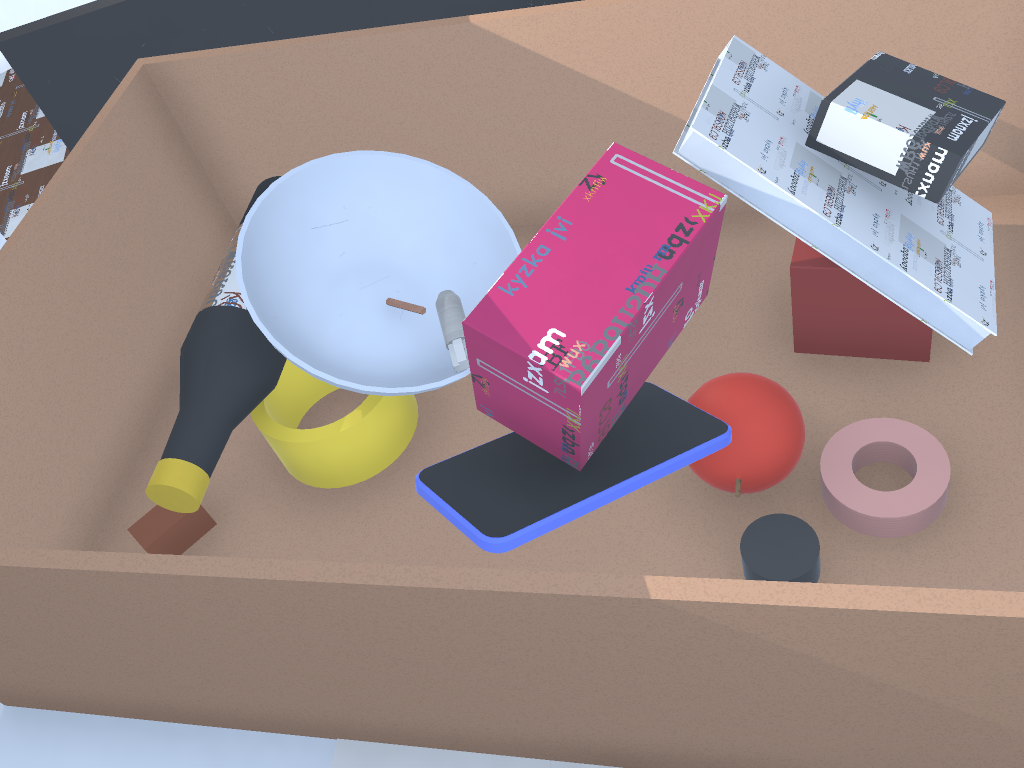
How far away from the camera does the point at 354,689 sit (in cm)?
46.2

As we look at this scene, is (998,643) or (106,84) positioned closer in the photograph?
(998,643)

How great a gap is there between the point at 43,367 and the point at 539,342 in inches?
13.80

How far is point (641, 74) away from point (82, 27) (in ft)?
1.71

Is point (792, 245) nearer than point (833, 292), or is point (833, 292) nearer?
point (833, 292)

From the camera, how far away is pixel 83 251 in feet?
2.11

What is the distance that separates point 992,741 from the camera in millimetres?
381

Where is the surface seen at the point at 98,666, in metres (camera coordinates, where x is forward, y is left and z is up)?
(0.503, 0.206, -0.141)

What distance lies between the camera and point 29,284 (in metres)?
0.60

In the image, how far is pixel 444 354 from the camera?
0.59 m

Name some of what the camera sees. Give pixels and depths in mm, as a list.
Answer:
- box (593,303): 426 mm
- plug (453,327): 549 mm

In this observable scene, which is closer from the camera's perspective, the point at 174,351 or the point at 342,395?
the point at 342,395

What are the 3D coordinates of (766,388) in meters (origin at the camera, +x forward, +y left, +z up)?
(0.522, -0.132, -0.002)

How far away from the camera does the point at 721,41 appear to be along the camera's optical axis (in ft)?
1.99

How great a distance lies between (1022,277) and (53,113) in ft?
2.67

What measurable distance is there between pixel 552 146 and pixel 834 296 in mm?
228

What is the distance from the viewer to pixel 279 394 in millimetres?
651

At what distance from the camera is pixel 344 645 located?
1.393 feet
